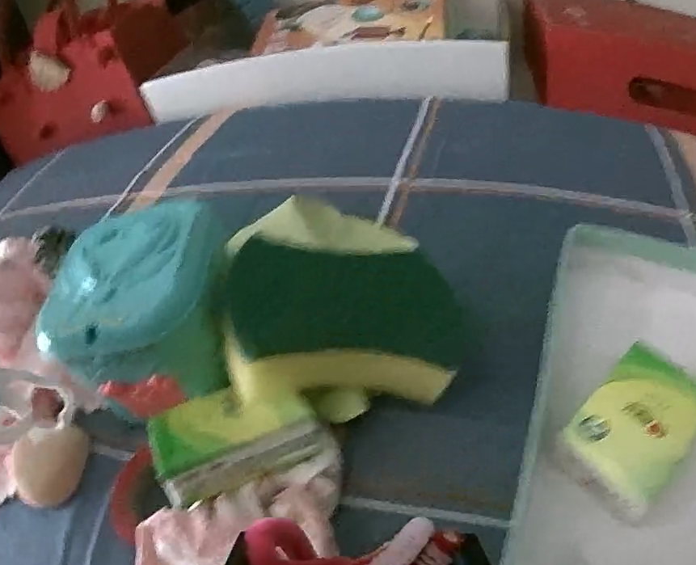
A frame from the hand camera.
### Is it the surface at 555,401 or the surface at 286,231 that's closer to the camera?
the surface at 555,401

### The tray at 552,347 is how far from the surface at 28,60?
71.7 cm

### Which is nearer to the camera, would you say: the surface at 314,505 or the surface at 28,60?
the surface at 314,505

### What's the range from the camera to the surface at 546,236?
27.9 cm

